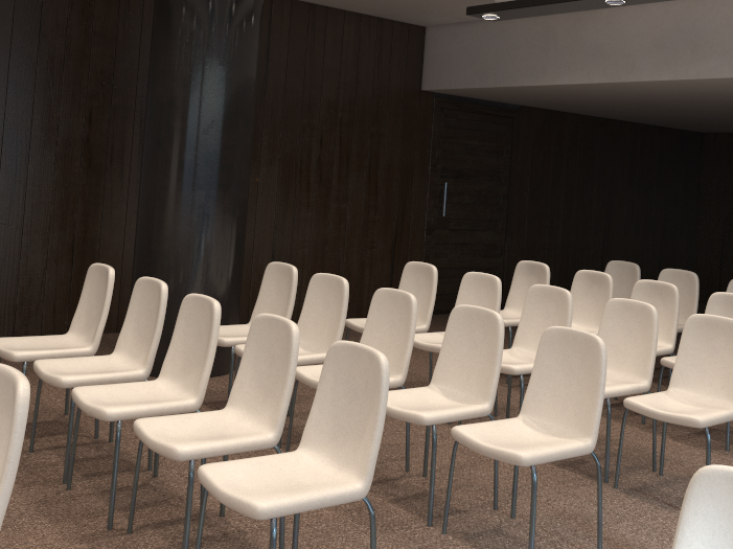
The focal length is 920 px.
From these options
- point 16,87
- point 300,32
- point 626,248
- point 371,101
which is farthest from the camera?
point 626,248

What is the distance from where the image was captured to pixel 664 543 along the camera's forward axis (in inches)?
164

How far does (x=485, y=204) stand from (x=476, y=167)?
469mm

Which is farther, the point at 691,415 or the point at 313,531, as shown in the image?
the point at 691,415

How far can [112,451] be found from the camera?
4929 millimetres

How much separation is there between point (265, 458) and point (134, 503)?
79 cm

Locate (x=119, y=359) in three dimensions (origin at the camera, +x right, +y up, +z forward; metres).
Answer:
(-1.27, -0.43, 4.88)

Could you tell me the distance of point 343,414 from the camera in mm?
3453

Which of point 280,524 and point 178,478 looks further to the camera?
point 178,478

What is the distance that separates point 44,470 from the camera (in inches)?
181

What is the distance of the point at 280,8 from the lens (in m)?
8.58

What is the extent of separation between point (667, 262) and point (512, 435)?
9645mm

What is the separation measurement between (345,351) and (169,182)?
11.1ft

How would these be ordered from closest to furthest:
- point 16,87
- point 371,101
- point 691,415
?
point 691,415
point 16,87
point 371,101

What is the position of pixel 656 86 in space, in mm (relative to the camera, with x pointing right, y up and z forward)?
(2542, 1640, 7827)

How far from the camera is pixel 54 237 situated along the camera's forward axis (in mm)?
7617

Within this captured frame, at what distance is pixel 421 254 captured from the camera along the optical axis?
33.1 ft

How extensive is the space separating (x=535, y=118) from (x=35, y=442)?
24.8 feet

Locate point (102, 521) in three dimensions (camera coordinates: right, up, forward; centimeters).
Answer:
(-109, -101, 402)

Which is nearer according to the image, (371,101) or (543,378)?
(543,378)

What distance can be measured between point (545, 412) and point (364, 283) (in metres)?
5.56

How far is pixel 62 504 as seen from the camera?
4.17 meters

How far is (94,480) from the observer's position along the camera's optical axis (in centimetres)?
449
